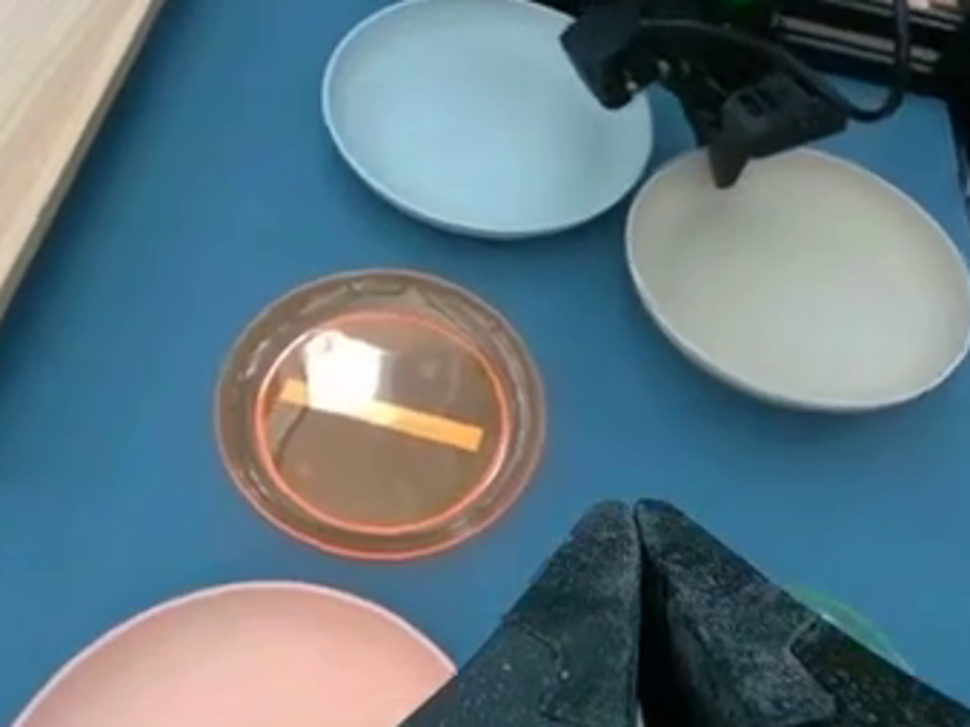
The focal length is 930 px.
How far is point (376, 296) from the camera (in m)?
0.49
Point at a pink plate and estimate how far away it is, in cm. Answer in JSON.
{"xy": [267, 656], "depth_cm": 38.9}
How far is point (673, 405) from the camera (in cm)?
49.3
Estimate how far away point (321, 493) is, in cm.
43.2
